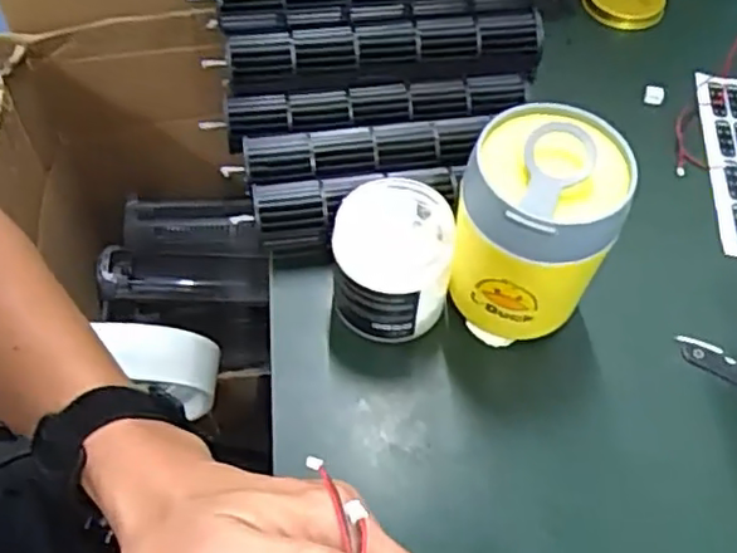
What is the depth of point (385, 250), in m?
0.456
